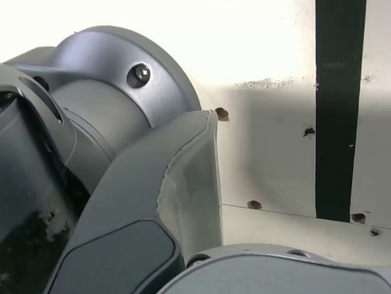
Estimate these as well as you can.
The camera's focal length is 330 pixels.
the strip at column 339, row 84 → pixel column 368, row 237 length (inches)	4.1
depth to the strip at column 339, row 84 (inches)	6.0
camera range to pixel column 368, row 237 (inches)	7.8
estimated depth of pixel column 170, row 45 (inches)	6.9
